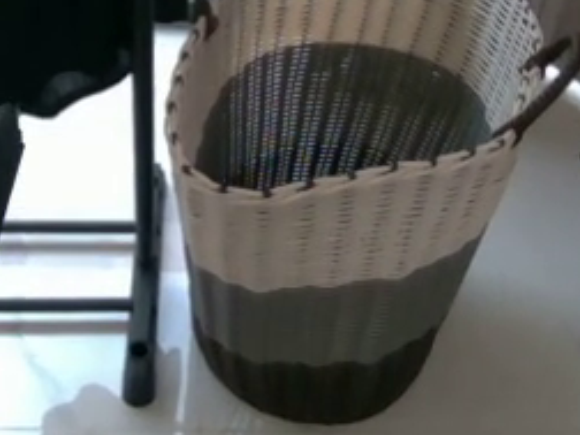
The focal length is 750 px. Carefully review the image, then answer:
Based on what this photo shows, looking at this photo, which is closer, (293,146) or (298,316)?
(298,316)

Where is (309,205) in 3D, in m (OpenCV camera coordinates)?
(0.019, -0.012, 0.745)

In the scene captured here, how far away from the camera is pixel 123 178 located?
144.3cm

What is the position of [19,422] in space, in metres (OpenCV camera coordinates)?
(-0.368, 0.278, 1.015)

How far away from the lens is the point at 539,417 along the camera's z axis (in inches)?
44.39

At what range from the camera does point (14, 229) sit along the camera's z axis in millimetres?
1285

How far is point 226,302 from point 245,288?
2.15 inches

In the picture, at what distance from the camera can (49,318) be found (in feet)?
3.795

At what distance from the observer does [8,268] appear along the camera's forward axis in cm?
123.3

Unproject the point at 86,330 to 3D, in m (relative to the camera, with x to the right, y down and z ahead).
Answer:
(-0.314, 0.173, 1.148)

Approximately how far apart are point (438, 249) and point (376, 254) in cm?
8.6

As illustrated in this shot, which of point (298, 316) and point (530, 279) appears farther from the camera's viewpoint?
point (530, 279)

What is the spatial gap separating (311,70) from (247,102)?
13.3cm

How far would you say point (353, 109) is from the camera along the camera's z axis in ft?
4.182

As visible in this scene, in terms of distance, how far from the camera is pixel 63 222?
1.312m

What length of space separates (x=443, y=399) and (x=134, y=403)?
446 millimetres

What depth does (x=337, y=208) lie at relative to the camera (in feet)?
2.481

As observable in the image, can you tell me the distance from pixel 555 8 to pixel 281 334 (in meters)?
1.094

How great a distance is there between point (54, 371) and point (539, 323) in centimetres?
77.5

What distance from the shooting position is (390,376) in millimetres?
1030
